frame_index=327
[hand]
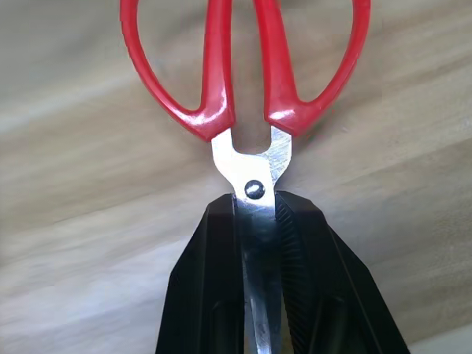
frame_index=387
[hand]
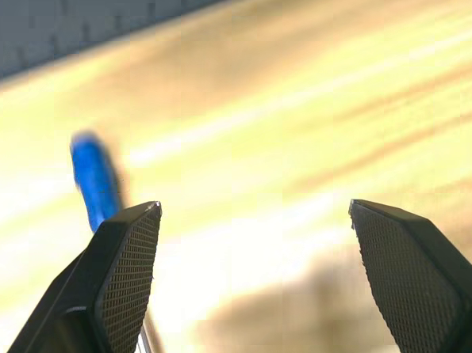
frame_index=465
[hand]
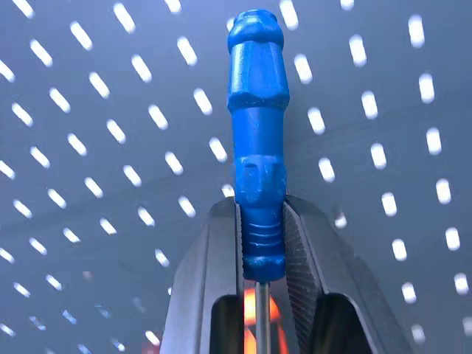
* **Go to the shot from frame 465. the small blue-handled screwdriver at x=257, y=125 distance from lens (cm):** 9
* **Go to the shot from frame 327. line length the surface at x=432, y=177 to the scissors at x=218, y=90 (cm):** 9
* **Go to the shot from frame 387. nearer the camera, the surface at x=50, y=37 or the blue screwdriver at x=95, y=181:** blue screwdriver at x=95, y=181
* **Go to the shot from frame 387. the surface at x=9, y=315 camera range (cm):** 17
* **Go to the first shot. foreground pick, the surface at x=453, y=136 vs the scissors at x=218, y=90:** scissors at x=218, y=90
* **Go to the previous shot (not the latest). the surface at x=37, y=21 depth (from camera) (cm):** 21
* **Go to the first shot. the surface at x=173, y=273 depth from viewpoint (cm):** 7
